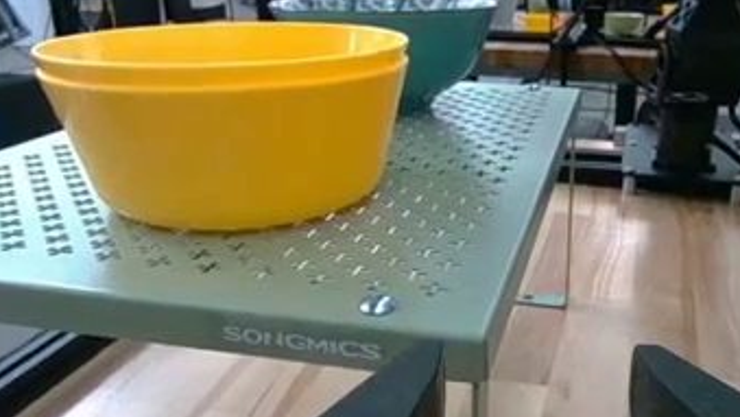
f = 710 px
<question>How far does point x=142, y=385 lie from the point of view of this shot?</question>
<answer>42.0 cm, roughly.</answer>
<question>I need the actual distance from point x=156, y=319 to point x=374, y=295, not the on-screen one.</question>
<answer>About 5.7 cm.</answer>
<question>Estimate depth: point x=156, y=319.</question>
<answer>Roughly 19.3 cm.</answer>
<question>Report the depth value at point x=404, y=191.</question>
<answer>26.5 cm from the camera.</answer>
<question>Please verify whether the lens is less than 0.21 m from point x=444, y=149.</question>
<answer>No.</answer>
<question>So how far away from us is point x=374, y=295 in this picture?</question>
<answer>Roughly 18.6 cm from the viewpoint.</answer>
